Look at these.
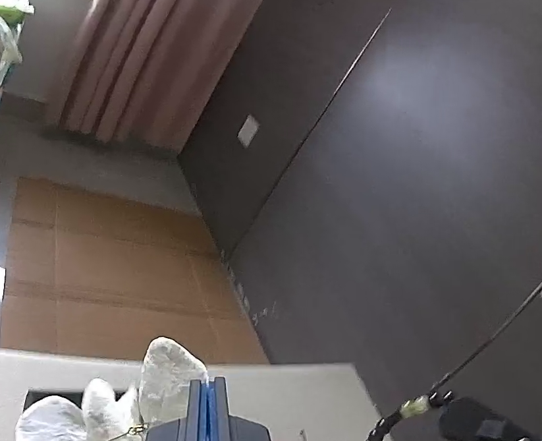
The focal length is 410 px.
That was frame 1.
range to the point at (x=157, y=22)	132 centimeters.
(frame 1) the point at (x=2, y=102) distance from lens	132 centimeters.
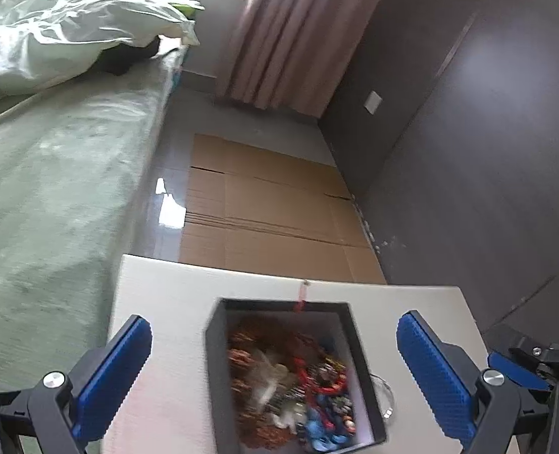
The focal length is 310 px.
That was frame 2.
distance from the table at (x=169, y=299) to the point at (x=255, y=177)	98 centimeters.
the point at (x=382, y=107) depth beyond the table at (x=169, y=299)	96 centimeters.
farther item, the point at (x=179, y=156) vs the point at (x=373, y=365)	The point at (x=179, y=156).
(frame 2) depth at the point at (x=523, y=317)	55 centimeters.
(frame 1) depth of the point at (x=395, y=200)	90 centimeters.
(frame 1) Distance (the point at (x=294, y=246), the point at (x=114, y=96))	90 centimeters.
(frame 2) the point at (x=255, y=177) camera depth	120 centimeters.
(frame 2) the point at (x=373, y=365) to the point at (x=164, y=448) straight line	21 centimeters.
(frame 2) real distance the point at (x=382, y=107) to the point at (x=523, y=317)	99 centimeters.
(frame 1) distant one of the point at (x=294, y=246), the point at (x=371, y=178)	The point at (x=294, y=246).
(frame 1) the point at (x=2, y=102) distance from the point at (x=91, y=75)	41 centimeters.
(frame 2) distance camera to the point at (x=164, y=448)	16 centimeters.
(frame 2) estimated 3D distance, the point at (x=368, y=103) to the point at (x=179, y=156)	87 centimeters.
